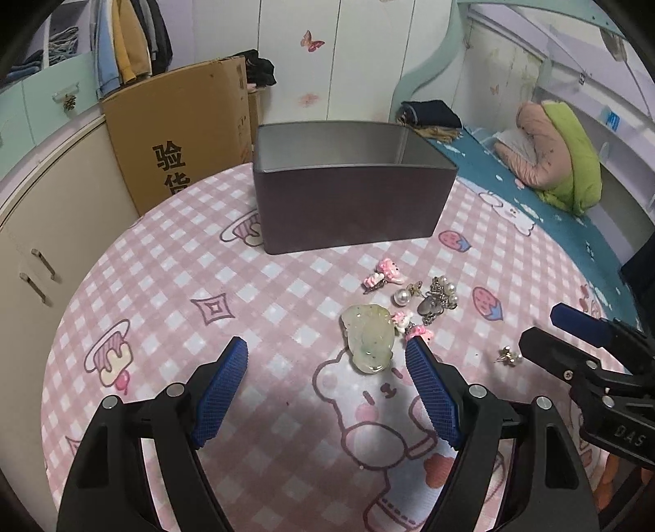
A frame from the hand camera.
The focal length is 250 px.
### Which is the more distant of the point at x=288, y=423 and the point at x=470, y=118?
The point at x=470, y=118.

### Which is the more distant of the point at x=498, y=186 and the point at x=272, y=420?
The point at x=498, y=186.

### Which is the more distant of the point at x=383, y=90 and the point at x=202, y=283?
The point at x=383, y=90.

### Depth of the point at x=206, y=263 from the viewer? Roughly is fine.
175 mm.

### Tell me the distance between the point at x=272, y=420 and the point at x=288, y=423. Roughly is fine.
9 mm.

